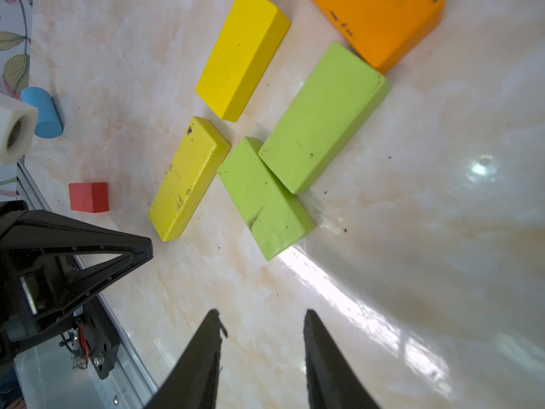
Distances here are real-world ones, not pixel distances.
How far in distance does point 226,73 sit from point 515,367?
0.590 feet

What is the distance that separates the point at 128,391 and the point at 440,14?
385 millimetres

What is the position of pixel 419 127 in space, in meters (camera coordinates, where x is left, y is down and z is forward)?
(-0.063, -0.031, 0.100)

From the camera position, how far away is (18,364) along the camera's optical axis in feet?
1.801

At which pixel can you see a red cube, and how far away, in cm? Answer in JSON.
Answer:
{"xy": [89, 197], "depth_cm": 23.6}

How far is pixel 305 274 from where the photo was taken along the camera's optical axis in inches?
5.24

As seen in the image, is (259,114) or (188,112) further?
(188,112)

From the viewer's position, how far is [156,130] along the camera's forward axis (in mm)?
190

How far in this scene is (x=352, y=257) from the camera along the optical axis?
0.391ft

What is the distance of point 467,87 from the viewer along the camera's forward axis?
0.090m

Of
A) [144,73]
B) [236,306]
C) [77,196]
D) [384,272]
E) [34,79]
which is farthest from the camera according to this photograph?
[34,79]

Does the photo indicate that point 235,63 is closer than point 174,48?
Yes

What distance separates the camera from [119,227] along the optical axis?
9.31 inches

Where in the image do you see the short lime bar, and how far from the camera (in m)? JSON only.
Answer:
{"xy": [264, 198], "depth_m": 0.124}

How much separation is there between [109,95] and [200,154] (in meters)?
0.161

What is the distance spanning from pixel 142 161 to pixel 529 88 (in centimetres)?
24.3

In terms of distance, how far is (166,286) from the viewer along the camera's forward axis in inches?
8.00

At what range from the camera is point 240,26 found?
0.121 meters

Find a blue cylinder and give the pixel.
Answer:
(43, 111)

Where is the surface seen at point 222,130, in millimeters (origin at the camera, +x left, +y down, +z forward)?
(34, -47, 153)
